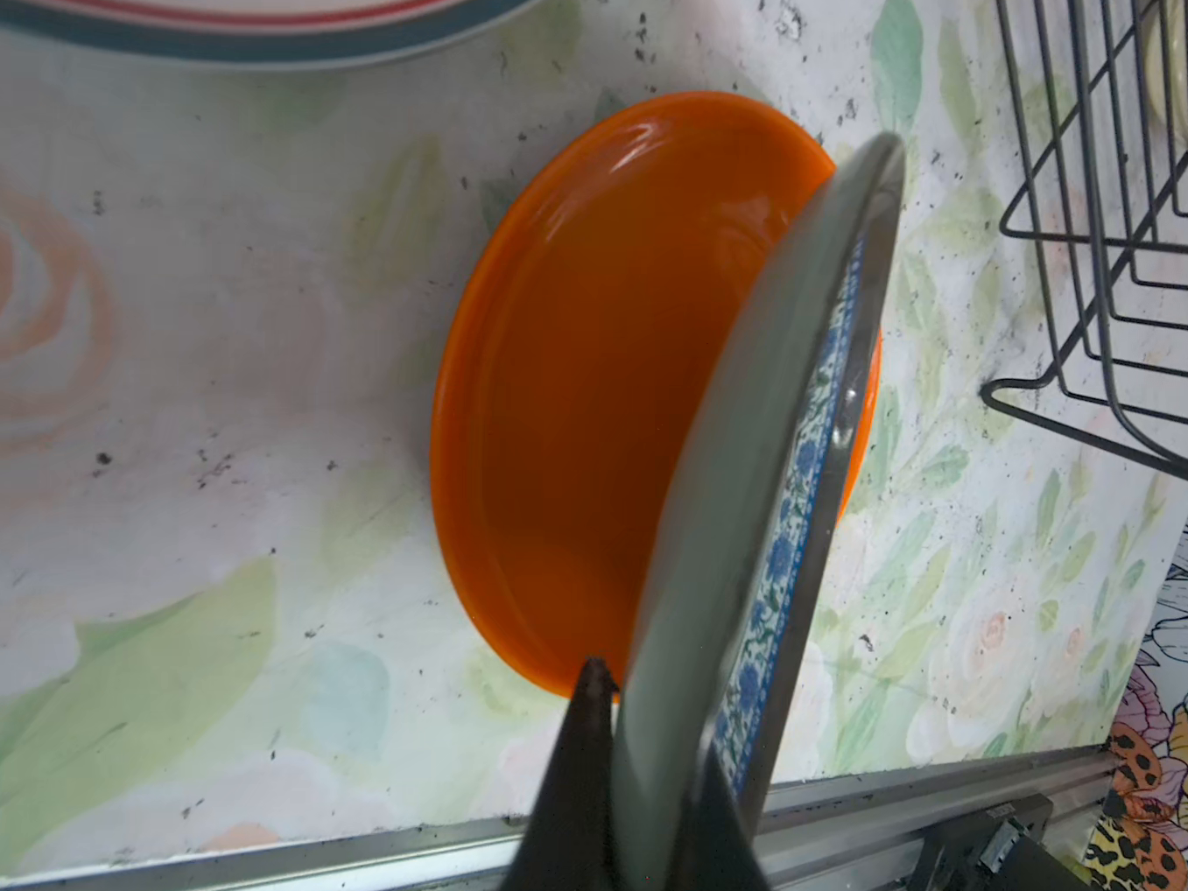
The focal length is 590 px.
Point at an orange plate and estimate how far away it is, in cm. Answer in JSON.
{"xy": [622, 260], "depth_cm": 15.0}
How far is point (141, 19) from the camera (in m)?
0.069
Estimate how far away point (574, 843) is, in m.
0.060
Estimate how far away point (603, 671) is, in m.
0.089
